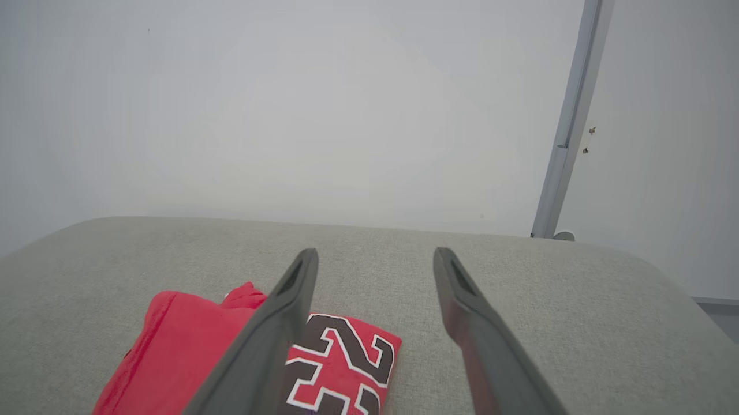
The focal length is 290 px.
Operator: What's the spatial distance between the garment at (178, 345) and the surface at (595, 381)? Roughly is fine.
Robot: ~33 centimetres
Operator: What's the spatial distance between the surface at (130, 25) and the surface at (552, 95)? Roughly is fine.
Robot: ~75 centimetres
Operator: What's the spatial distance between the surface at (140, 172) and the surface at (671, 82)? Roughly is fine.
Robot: ~104 centimetres
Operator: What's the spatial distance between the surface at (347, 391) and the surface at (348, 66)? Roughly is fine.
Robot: ~48 centimetres
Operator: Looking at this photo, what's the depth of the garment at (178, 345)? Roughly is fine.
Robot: ~22 centimetres
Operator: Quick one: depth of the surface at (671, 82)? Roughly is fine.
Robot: ~45 centimetres
